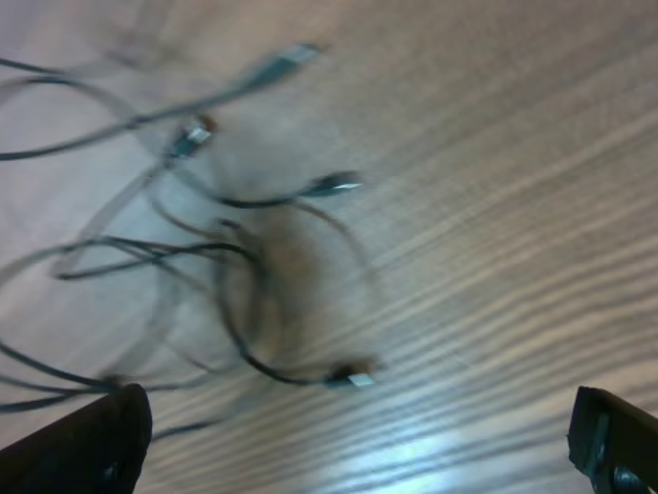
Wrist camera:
Query: What depth does the camera see the spot at pixel (348, 161) at? Round it.
Result: Maybe 25 centimeters.
Query: the spot at pixel (476, 456) further from lens than the spot at pixel (507, 84)
(Y/N)
Result: Y.
Query: Guess how far the spot at pixel (464, 224) is from the lens. Round it.
Result: 22 centimeters or so.
Query: Distance of the spot at pixel (444, 369) from the lens? Round it.
Result: The depth is 24 centimeters.
Query: Can you tell how far the spot at pixel (572, 372) is from the camera? Round it.
Result: 21 centimeters or so.
Query: Work out how far the spot at pixel (510, 350) is from the camera's viewpoint. Round it.
Result: I'd say 22 centimeters.
Query: Estimate the distance that separates the spot at pixel (572, 372) and the spot at pixel (507, 84). Round it.
Result: 15 centimeters or so.
